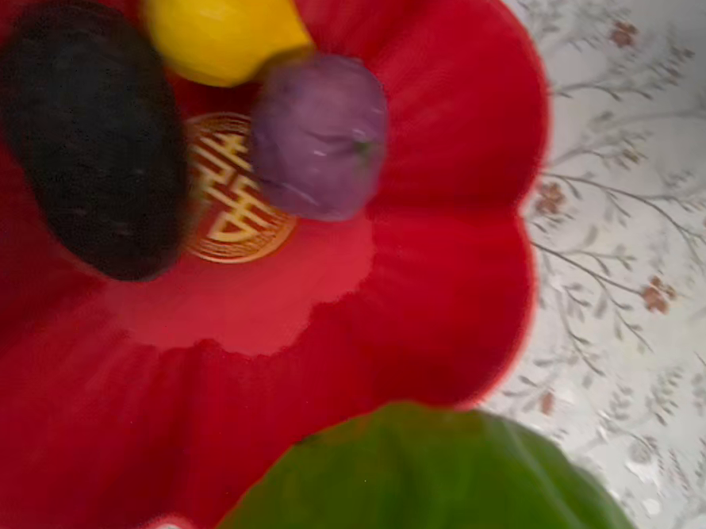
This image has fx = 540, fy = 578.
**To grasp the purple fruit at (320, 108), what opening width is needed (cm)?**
Approximately 4.8 cm.

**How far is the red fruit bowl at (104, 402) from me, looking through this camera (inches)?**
Approximately 8.0 in.

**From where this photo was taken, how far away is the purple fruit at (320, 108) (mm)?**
Approximately 186 mm.

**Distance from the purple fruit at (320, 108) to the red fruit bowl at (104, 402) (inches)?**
Approximately 5.2 in.

